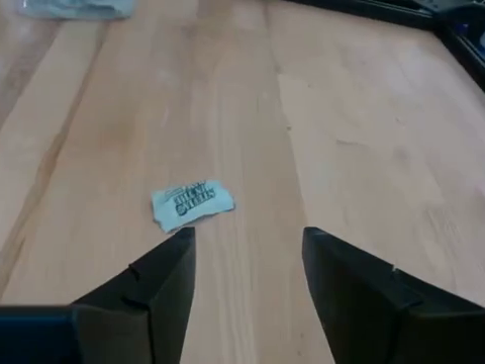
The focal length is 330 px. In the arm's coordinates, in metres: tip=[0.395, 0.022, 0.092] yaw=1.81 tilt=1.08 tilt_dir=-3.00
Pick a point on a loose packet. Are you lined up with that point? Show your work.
Loose packet: pixel (193, 202)
Spot straight below the gripper: (205, 331)
Offset right in the picture ≈ -0.011 m
Offset up in the picture ≈ 0.081 m
Picture right, in the arm's axes = (cos(yaw), sin(yaw)) = (cos(1.81), sin(1.81)) = (-0.237, 0.972)
Picture up, in the arm's axes = (-sin(yaw), cos(yaw)) = (-0.972, -0.237)
Move = offset right × picture right + offset up × picture up = -0.011 × (-0.237, 0.972) + 0.081 × (-0.972, -0.237) = (-0.076, -0.030) m
Target = tip + move = (0.395, 0.022) + (-0.076, -0.030) = (0.319, -0.008) m
Length of the move = √((-0.076)² + (-0.030)²) = 0.082 m
Lined up (within 0.02 m)? 0.082 ≥ 0.02, so no
